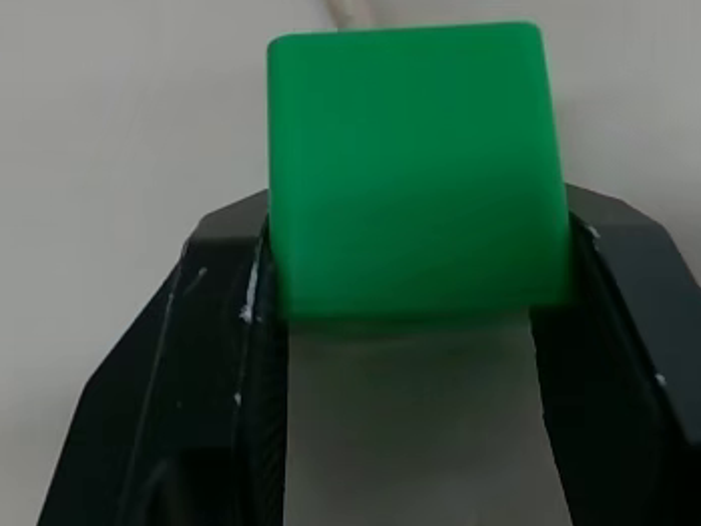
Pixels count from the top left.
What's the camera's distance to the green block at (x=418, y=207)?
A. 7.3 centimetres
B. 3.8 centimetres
A
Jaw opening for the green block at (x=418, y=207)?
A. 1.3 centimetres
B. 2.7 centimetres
B
